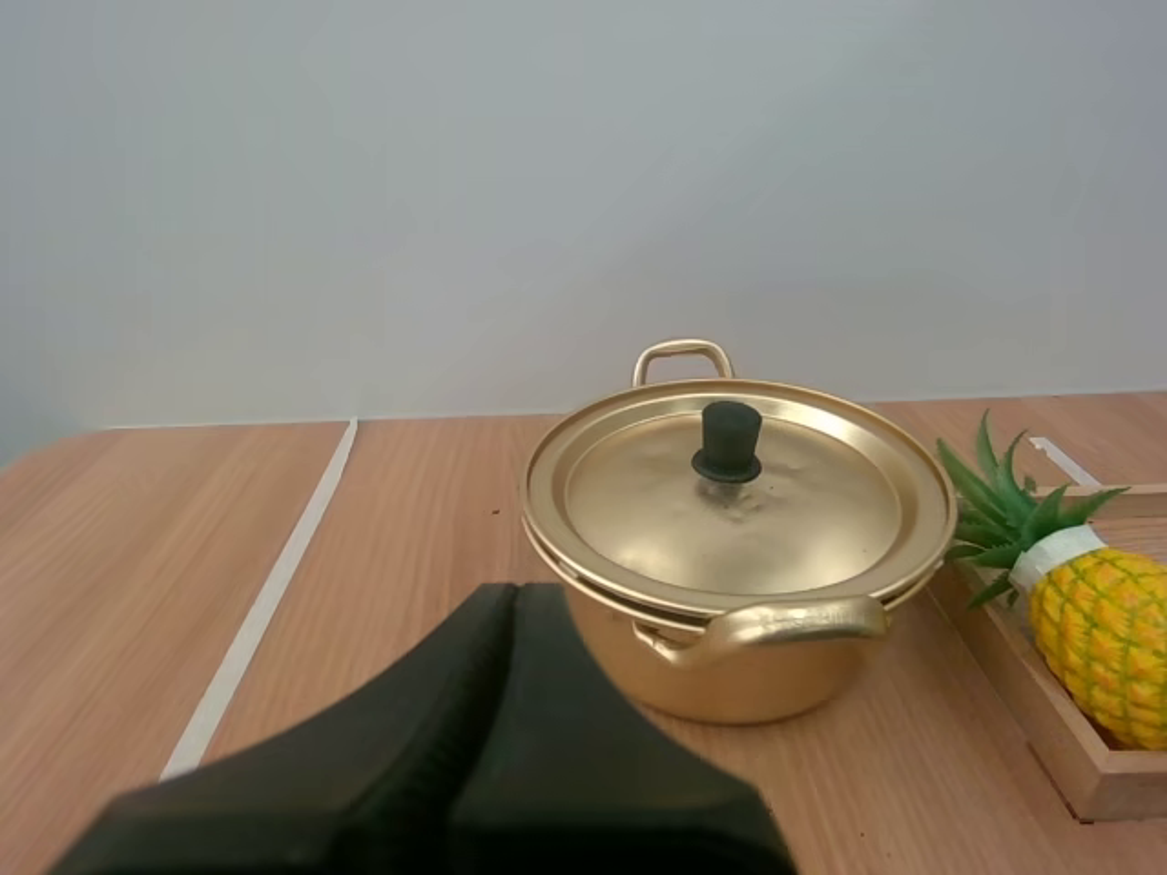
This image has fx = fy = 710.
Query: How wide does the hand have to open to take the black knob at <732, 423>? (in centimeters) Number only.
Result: 2.0
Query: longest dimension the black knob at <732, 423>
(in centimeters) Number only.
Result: 3.1
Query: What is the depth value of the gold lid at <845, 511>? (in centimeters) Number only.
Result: 26.6
